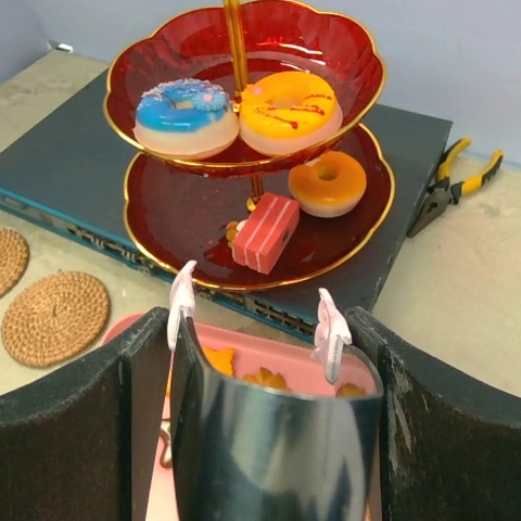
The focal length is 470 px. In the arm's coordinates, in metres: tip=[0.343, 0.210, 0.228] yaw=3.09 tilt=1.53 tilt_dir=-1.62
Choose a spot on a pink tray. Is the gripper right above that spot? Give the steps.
Pink tray: at (281, 357)
Going straight down, the gripper lands at: (289, 481)
Gap right in the picture ≈ -0.004 m
Gap up in the picture ≈ 0.097 m
Picture right, in the arm's axes = (cos(yaw), sin(yaw)) = (cos(3.09), sin(3.09)) = (-0.999, 0.052)
Picture up, in the arm's axes = (-sin(yaw), cos(yaw)) = (-0.052, -0.999)
Move = gap right · picture right + gap up · picture up = -0.004 · (-0.999, 0.052) + 0.097 · (-0.052, -0.999) = (-0.001, -0.097) m
Goal = tip + move = (0.343, 0.210) + (-0.001, -0.097) = (0.342, 0.113) m
Distance to move = √((-0.001)² + (-0.097)²) = 0.097 m
Lined up (within 0.02 m)? 0.097 ≥ 0.02, so no
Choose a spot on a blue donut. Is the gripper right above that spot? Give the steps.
Blue donut: at (185, 103)
Going straight down, the gripper lands at: (289, 481)
Gap right in the picture ≈ -0.053 m
Gap up in the picture ≈ 0.187 m
Picture right, in the arm's axes = (cos(yaw), sin(yaw)) = (cos(3.09), sin(3.09)) = (-0.999, 0.052)
Picture up, in the arm's axes = (-sin(yaw), cos(yaw)) = (-0.052, -0.999)
Move = gap right · picture right + gap up · picture up = -0.053 · (-0.999, 0.052) + 0.187 · (-0.052, -0.999) = (0.043, -0.190) m
Goal = tip + move = (0.343, 0.210) + (0.043, -0.190) = (0.386, 0.020) m
Distance to move = √(0.043² + (-0.190)²) = 0.195 m
Lined up (within 0.02 m)? 0.195 ≥ 0.02, so no
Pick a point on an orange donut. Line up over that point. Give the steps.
Orange donut: at (326, 179)
Going straight down, the gripper lands at: (289, 481)
Gap right in the picture ≈ 0.042 m
Gap up in the picture ≈ 0.228 m
Picture right, in the arm's axes = (cos(yaw), sin(yaw)) = (cos(3.09), sin(3.09)) = (-0.999, 0.052)
Picture up, in the arm's axes = (-sin(yaw), cos(yaw)) = (-0.052, -0.999)
Move = gap right · picture right + gap up · picture up = 0.042 · (-0.999, 0.052) + 0.228 · (-0.052, -0.999) = (-0.054, -0.226) m
Goal = tip + move = (0.343, 0.210) + (-0.054, -0.226) = (0.289, -0.016) m
Distance to move = √((-0.054)² + (-0.226)²) = 0.232 m
Lined up before moving (within 0.02 m)? 0.232 ≥ 0.02, so no
